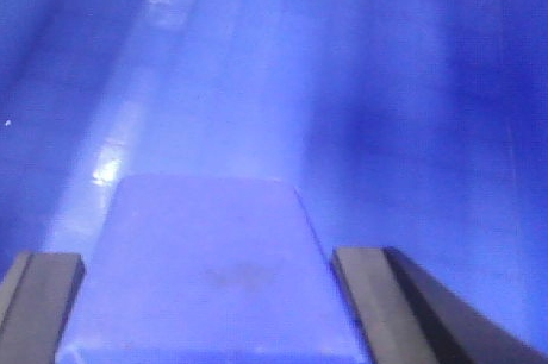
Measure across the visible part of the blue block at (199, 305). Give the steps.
True span ~ 4.0 cm
Opposite edges: (75, 305), (344, 305)
Span in pixels = 344 - 75 = 269 px
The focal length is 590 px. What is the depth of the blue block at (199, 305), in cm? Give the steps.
Distance = focal length * true span / span in pixels = 590 * 4.0 / 269 = 8.8 cm
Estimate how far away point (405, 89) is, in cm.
39.2
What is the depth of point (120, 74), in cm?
38.4
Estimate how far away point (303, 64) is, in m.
0.399
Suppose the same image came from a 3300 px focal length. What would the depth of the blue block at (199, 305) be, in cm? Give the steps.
Distance = focal length * true span / span in pixels = 3300 * 4.0 / 269 = 49.1 cm
